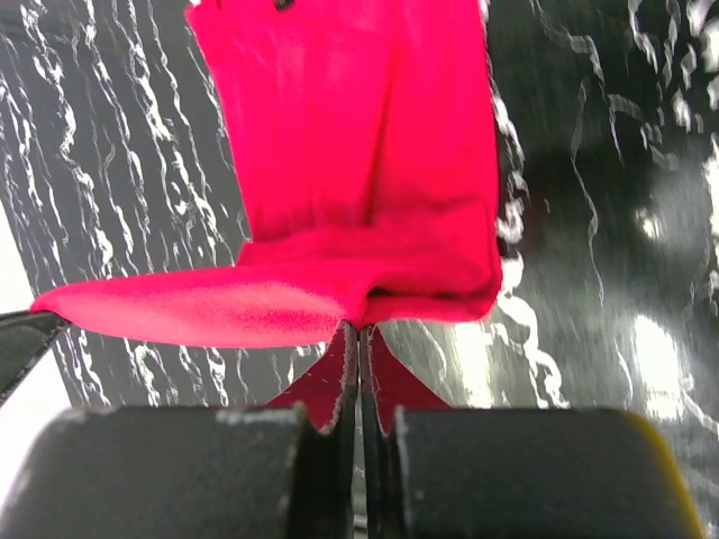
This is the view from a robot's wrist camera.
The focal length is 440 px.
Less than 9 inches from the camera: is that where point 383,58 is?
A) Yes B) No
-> B
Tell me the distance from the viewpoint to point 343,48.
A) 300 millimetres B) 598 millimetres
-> A
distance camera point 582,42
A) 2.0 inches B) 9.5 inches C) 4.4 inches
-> B
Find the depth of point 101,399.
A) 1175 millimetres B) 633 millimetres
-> B
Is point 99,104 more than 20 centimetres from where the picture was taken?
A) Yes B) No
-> A
